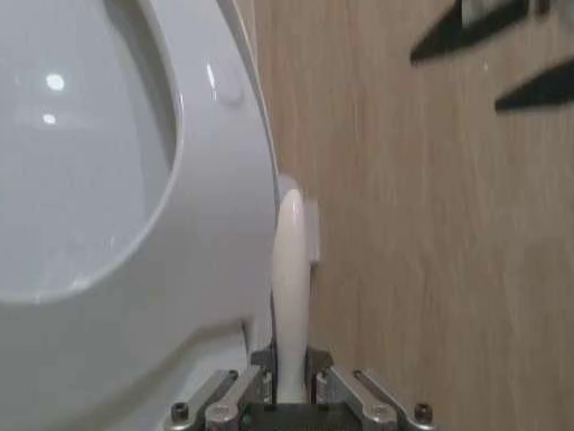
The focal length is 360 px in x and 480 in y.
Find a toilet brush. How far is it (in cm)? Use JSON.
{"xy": [291, 275], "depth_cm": 18.1}
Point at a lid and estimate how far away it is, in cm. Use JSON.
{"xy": [82, 143], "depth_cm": 30.8}
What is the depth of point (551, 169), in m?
0.403
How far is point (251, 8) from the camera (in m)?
0.727
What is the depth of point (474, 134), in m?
0.464
